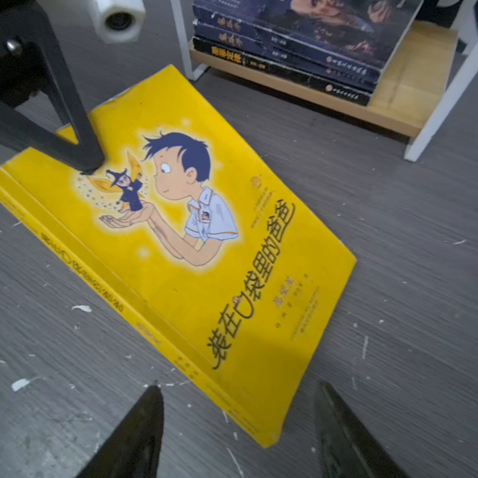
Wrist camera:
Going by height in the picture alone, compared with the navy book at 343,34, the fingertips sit lower.
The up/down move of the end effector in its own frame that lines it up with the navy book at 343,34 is 0.139 metres up.
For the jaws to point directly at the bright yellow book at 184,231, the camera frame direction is up.
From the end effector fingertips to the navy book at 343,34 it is 0.304 metres.
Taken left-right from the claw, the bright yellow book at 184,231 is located 0.035 metres left.
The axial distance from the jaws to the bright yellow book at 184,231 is 0.098 metres.
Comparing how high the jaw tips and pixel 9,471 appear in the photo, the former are higher.
